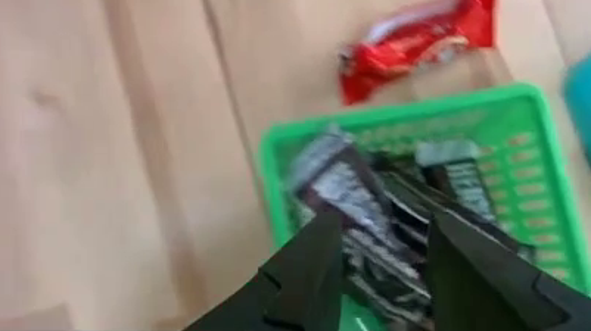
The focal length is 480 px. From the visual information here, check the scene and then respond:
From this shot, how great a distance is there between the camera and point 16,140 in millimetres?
217

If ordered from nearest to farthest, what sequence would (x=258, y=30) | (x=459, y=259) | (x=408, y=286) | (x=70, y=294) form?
(x=459, y=259) < (x=408, y=286) < (x=70, y=294) < (x=258, y=30)

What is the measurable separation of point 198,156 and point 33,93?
0.246 ft

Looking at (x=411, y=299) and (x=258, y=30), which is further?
(x=258, y=30)

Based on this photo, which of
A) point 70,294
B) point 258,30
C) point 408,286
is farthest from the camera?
point 258,30

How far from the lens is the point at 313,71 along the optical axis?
0.232m

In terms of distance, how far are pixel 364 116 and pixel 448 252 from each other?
0.090m

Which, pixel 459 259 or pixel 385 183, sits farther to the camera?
pixel 385 183

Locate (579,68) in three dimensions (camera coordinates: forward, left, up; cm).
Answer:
(22.7, -14.3, 4.9)

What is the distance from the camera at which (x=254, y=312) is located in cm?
6.5

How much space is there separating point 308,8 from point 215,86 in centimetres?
6.0

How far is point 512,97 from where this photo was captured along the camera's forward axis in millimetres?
176

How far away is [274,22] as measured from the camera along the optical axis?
0.766ft

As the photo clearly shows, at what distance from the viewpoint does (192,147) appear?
0.222 metres

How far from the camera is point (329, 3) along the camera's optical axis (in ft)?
0.778

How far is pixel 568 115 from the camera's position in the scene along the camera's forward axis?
0.785ft

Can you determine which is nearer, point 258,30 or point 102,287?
point 102,287

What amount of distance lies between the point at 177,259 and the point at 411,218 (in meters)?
0.103

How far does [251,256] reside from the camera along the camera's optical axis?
0.217m

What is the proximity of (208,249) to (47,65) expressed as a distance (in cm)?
10.7

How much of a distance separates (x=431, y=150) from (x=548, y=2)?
0.121 meters

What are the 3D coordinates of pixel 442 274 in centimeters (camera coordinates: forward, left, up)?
(9.0, -2.8, -2.1)

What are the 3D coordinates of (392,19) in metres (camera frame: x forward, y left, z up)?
(0.229, -0.047, 0.071)
